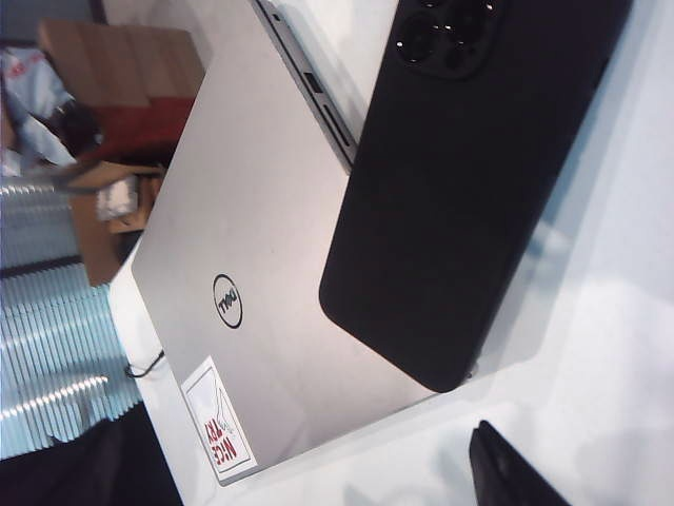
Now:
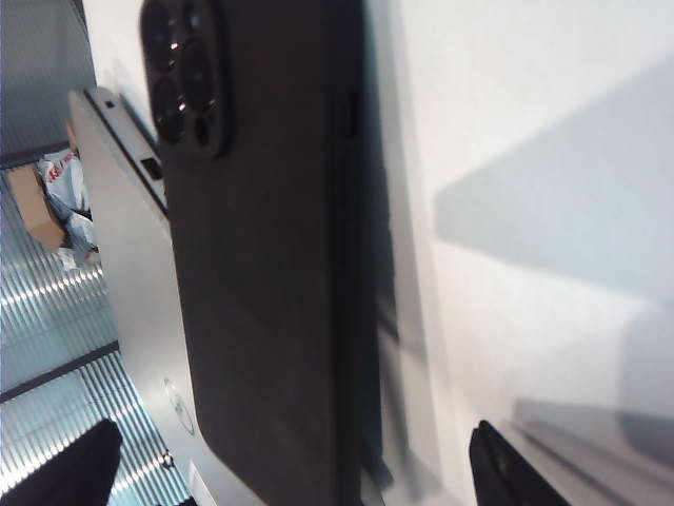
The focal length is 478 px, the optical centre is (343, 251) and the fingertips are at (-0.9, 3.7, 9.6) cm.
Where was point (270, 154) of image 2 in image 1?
[518, 87]
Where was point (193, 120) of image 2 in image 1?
[446, 49]
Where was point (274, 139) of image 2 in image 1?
[527, 78]
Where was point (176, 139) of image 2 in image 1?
[419, 59]
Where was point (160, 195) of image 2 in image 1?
[321, 105]
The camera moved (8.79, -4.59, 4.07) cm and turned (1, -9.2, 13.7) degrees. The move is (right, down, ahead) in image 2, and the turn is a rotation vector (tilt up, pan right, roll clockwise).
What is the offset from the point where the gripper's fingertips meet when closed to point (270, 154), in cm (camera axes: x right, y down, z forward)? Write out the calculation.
Same point in image 1: (518, 87)
Lens distortion: small
Corrected for the turn = (518, 87) rotated by (-1, 9.2, -13.7) degrees = (562, 37)
Shift in x = 562 − 270 = 292 px
Pixels from centre = 562 − 343 = 219 px
Depth = (focal length × move right − pixels from centre × move ahead) / shift = (478 × 8.79 − 219 × 4.07) / 292 = (4201.62 − 891.33) / 292 = 3310.29 / 292 = 11.3 cm
Right of the camera = (x − centre x) × depth / focal length = (270 − 343) × 11.3 / 478 = -1.7 cm
Down from the camera = (y − centre y) × depth / focal length = (154 − 251) × 11.3 / 478 = -2.3 cm
Offset = (right, down, depth) − fingertips = (-1.7, -2.3, 11.3) − (-0.9, 3.7, 9.6) = (-0.8, -6.0, 1.7) cm
Between the fingers? no
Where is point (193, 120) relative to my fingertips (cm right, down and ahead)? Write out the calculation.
Same point in image 1: (446, 49)
Lens distortion: small
Corrected for the turn = (446, 49) rotated by (-1, 9.2, -13.7) degrees = (475, 22)
Shift in x = 475 − 193 = 282 px
Pixels from centre = 475 − 343 = 132 px
Depth = (focal length × move right − pixels from centre × move ahead) / shift = (478 × 8.79 − 132 × 4.07) / 282 = (4201.62 − 537.24) / 282 = 3664.38 / 282 = 13.0 cm
Right of the camera = (x − centre x) × depth / focal length = (193 − 343) × 13.0 / 478 = -4.1 cm
Down from the camera = (y − centre y) × depth / focal length = (120 − 251) × 13.0 / 478 = -3.6 cm
Offset = (right, down, depth) − fingertips = (-4.1, -3.6, 13.0) − (-0.9, 3.7, 9.6) = (-3.2, -7.3, 3.4) cm
Between the fingers? no
